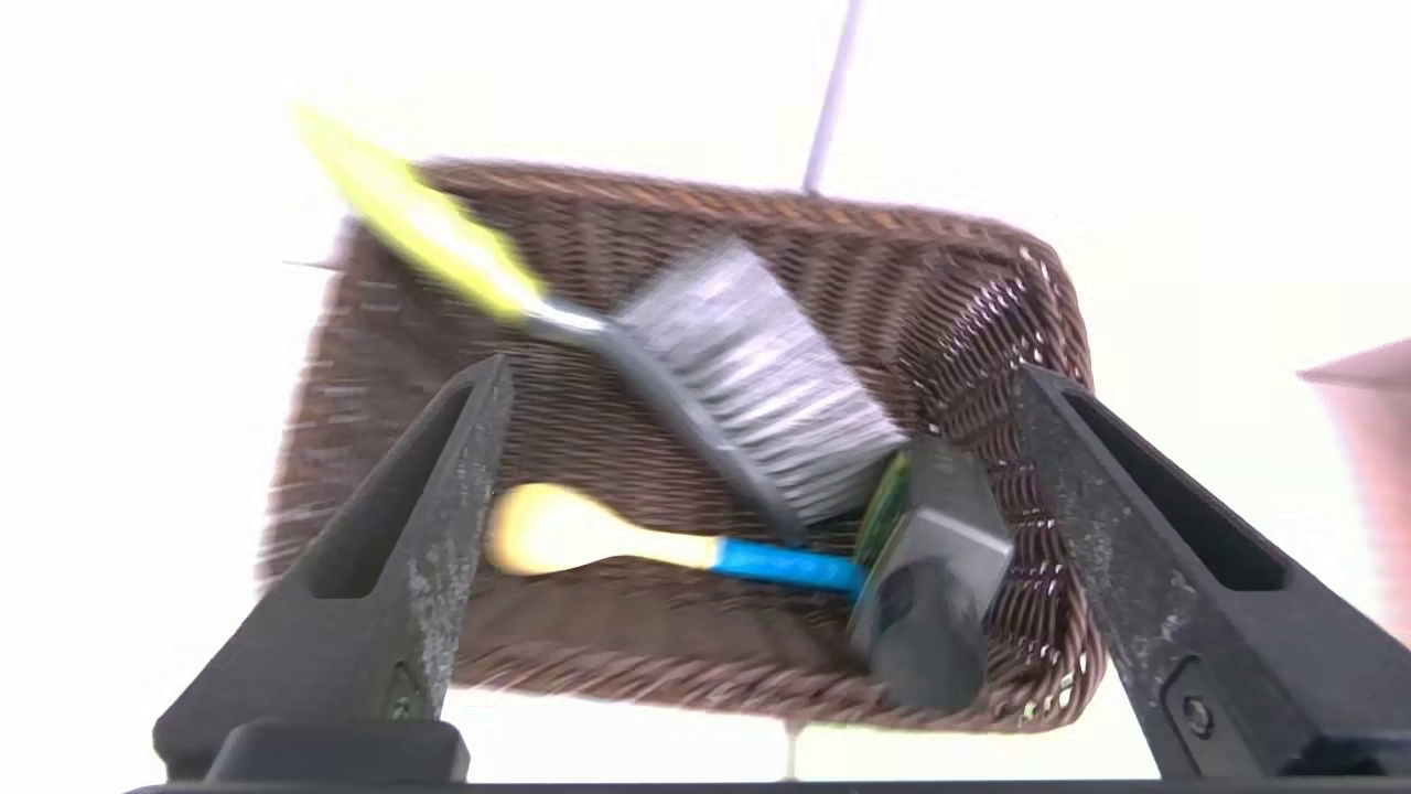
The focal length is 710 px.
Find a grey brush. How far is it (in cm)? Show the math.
Location: (712, 345)
Endpoints: (641, 291), (874, 486)
Size in the image = √((874 − 641)² + (486 − 291)²) = 304 px
Physical size ≈ 13.1 cm
Distance = focal length × physical size / size in the image = 710 × 13.1 / 304 = 30.6 cm
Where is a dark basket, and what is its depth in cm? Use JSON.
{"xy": [933, 290], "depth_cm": 32.1}
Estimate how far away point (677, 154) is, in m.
0.286
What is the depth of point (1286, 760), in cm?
6.2
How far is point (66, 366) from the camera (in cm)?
37.8
